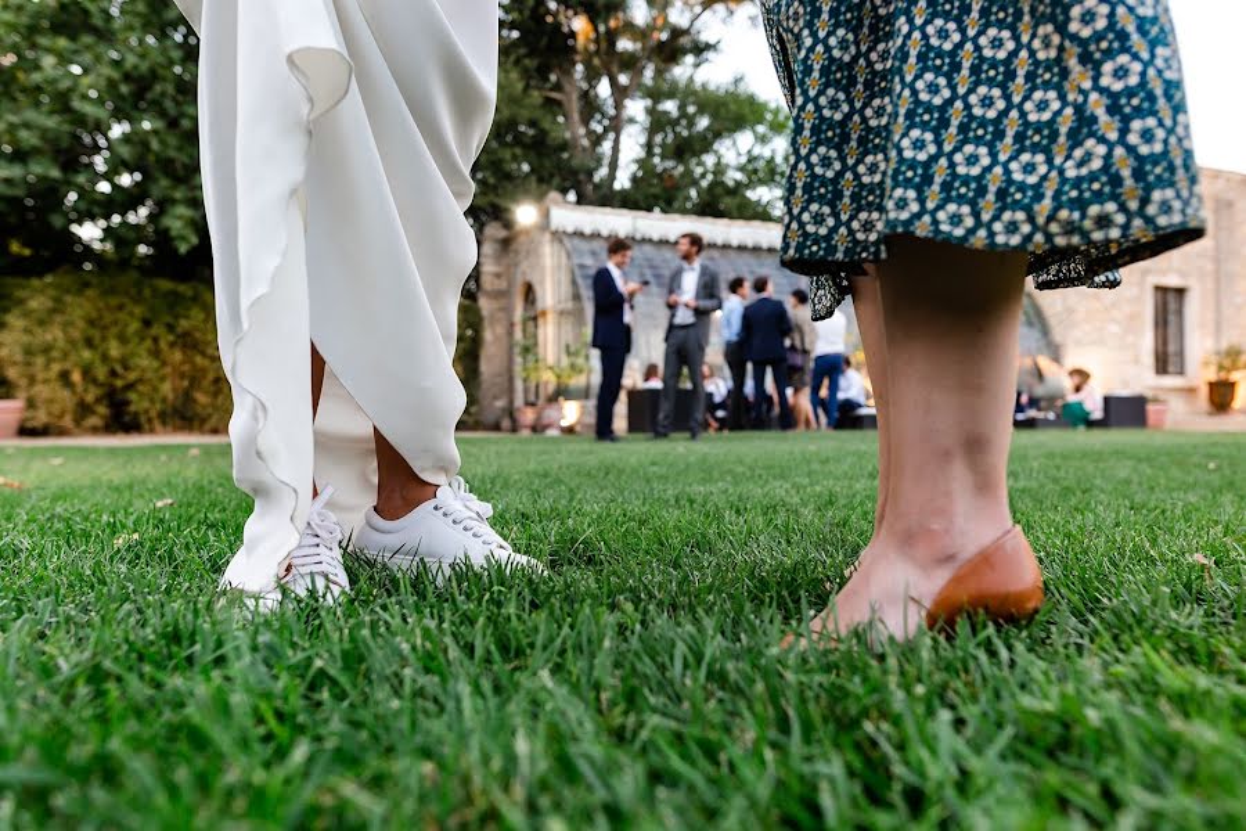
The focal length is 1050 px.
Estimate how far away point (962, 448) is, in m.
1.01
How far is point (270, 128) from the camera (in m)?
1.01
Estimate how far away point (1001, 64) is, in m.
0.91
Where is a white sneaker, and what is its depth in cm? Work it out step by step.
Pixel: (439, 536)
Edge pixels: (355, 532), (540, 564)
Apparent size = sqrt((540 - 355)**2 + (564 - 532)**2) = 188 px
Actual size ~ 23.5 cm
Distance = focal length * actual size / apparent size = 1050 * 23.5 / 188 = 131.2 cm
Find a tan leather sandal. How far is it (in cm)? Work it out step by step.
Pixel: (991, 585)
Edge pixels: (926, 622), (1036, 560)
Apparent size = sqrt((1036 - 926)**2 + (622 - 560)**2) = 126 px
Actual size ~ 11.8 cm
Distance = focal length * actual size / apparent size = 1050 * 11.8 / 126 = 98.3 cm
